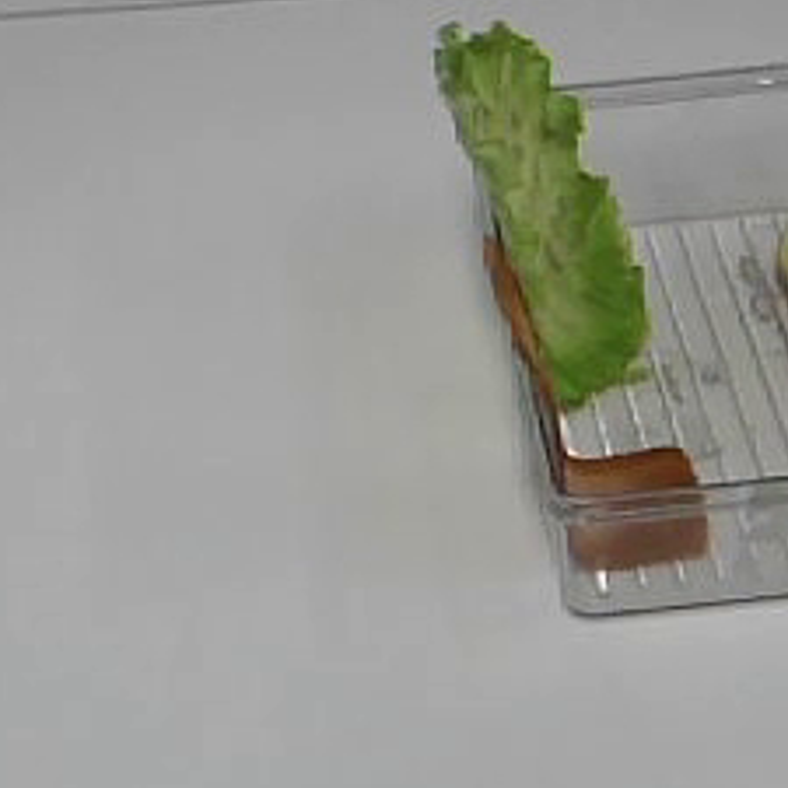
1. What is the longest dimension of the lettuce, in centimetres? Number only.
11
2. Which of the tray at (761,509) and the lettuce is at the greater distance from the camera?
lettuce
